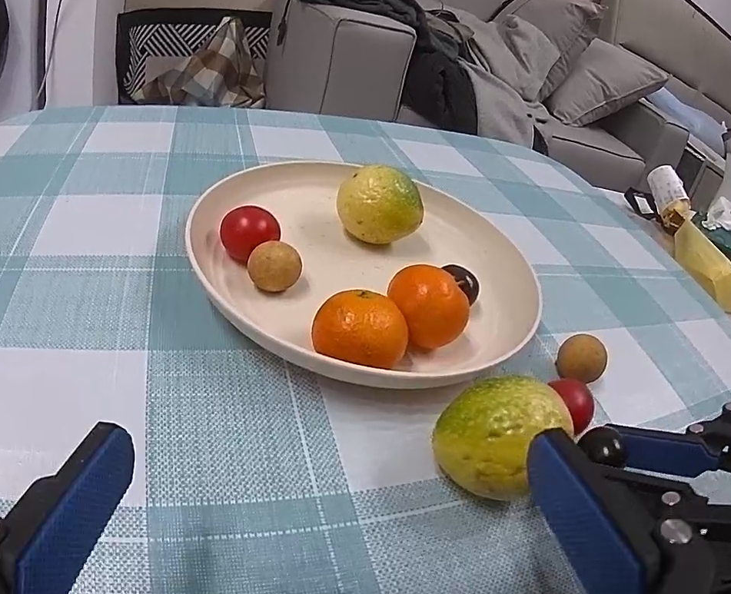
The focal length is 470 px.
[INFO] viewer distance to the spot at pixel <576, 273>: 13.5 in
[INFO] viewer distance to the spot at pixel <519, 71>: 48.8 in
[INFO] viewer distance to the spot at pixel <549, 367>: 9.8 in
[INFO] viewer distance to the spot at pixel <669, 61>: 77.3 in
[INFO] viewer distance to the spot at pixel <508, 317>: 10.1 in
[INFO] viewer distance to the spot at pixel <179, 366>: 7.5 in
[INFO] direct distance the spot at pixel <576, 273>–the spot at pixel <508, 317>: 4.9 in
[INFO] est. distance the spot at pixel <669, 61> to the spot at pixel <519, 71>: 61.1 in
